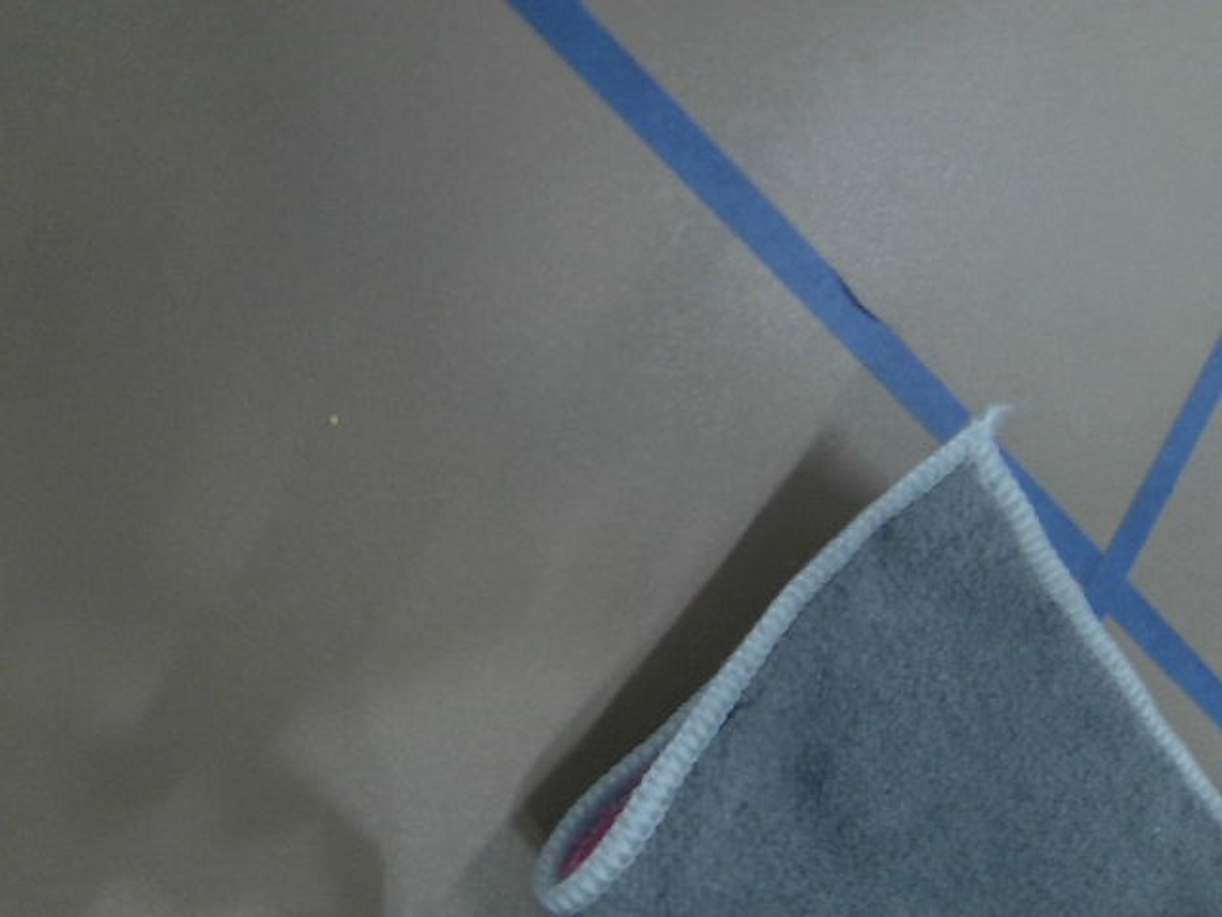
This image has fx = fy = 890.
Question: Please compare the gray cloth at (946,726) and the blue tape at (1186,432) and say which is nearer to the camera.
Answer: The gray cloth

